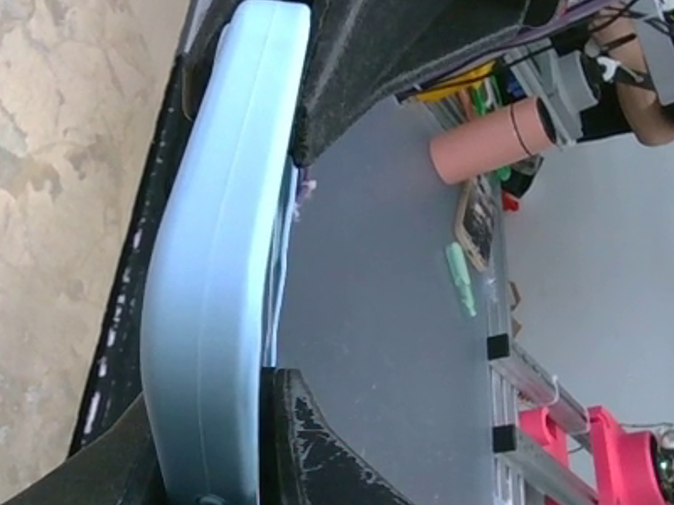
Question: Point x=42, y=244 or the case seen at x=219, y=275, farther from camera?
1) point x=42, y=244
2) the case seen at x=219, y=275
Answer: 1

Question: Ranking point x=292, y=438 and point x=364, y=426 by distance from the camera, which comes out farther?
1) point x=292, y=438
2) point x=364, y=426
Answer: 2

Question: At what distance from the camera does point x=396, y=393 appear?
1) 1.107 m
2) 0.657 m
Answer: 2

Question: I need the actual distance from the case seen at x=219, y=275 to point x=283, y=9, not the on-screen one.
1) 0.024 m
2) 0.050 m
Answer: 2

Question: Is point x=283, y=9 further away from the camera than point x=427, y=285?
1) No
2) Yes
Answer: 1

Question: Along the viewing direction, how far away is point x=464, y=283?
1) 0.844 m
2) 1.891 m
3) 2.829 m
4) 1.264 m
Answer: 1

